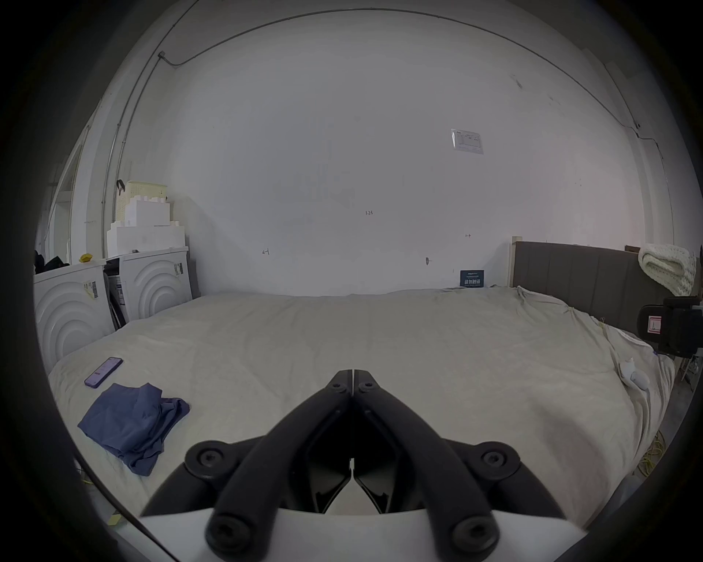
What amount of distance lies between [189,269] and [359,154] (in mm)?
1456

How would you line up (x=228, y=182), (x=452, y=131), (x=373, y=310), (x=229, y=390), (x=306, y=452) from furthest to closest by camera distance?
1. (x=228, y=182)
2. (x=452, y=131)
3. (x=373, y=310)
4. (x=229, y=390)
5. (x=306, y=452)

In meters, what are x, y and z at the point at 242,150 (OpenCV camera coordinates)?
(-0.745, -0.896, 1.098)

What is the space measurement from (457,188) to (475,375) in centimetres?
110.8

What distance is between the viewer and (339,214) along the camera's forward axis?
115.7 cm

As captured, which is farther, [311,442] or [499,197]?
[499,197]

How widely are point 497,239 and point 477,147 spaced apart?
0.63 meters

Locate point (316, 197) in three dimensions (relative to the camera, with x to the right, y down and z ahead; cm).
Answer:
(-20.9, -49.4, 114.4)

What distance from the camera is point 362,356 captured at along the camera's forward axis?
50.8cm

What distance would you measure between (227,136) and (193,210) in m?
0.60

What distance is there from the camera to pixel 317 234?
3.884 ft

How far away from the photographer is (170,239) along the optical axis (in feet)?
3.30

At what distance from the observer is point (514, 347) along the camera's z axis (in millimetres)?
455

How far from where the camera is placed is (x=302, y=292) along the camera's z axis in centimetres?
125.1

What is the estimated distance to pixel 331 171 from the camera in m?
1.11

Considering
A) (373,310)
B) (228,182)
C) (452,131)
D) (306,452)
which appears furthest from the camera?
(228,182)

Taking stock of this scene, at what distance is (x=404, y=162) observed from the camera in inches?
42.32

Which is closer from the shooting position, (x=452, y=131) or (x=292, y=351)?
(x=292, y=351)

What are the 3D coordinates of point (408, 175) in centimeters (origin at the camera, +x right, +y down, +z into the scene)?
(32.8, -62.8, 108.9)

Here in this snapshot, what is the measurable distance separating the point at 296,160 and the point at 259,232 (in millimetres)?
508

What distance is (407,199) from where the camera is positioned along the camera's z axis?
43.99 inches

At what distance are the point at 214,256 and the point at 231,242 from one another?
0.18 m

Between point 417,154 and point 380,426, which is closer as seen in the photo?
point 380,426
